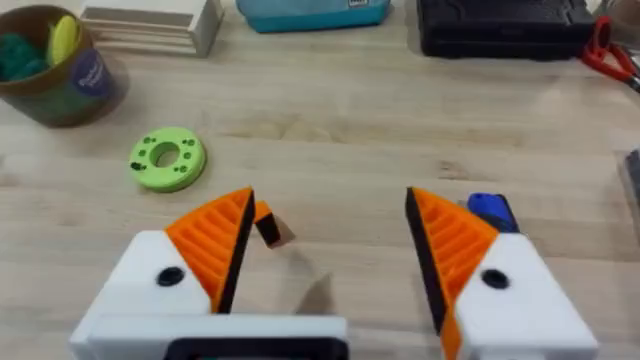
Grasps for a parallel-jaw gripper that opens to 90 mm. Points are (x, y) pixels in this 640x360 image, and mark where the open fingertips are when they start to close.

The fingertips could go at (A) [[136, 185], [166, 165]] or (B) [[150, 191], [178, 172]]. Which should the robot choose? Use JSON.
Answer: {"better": "A", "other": "finger_hits_object"}

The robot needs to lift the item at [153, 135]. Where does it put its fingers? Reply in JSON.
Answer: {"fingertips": [[132, 187], [167, 163]]}

